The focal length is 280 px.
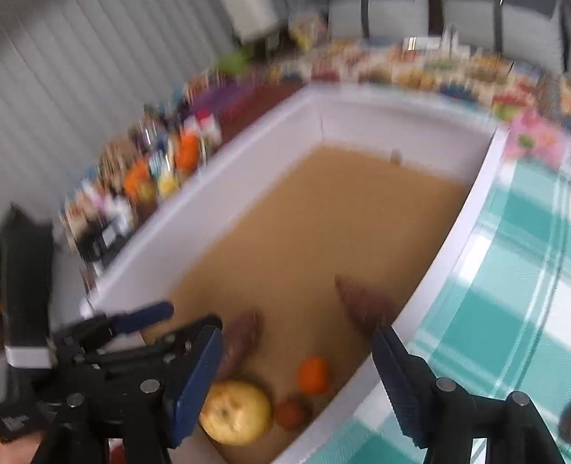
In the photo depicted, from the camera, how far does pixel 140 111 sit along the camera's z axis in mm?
2338

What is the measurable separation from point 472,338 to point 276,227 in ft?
0.913

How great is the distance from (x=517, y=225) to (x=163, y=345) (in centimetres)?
38.3

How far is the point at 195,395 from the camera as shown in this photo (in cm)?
8.2

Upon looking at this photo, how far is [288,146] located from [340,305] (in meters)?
0.273

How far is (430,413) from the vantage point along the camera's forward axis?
60 mm

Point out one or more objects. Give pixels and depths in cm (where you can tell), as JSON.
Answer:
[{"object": "older small orange fruit", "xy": [291, 414], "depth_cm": 20.8}, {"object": "teal checked cloth", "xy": [561, 309]}]

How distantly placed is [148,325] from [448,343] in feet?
0.912

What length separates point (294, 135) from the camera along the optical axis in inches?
17.11

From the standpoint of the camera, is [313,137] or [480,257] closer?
[480,257]

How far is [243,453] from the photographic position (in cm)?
20.7

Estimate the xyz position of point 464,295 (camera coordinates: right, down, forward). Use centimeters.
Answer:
(18.5, 6.1, 23.6)

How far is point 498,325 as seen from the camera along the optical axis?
0.201 meters

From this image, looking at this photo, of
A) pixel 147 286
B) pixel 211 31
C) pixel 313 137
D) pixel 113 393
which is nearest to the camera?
pixel 113 393

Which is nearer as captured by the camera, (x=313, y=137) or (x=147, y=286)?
(x=147, y=286)

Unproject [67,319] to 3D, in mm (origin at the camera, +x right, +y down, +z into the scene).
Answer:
(-1478, 540, 1363)

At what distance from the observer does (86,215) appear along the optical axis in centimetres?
94.9

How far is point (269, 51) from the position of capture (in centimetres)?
123.7
